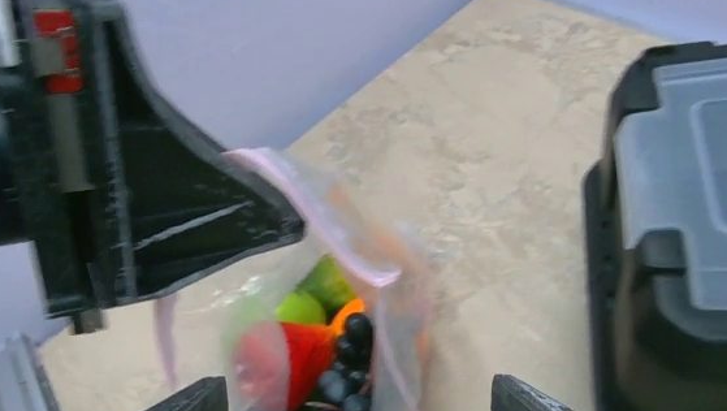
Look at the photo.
I'd like the distance from the camera to pixel column 470, row 9. Report lengths in meters. 0.728 meters
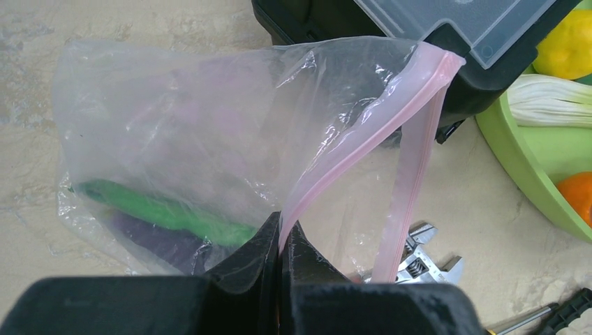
I'd like the distance from the camera to pixel column 114, row 138. Report lengths in meters. 0.342 meters
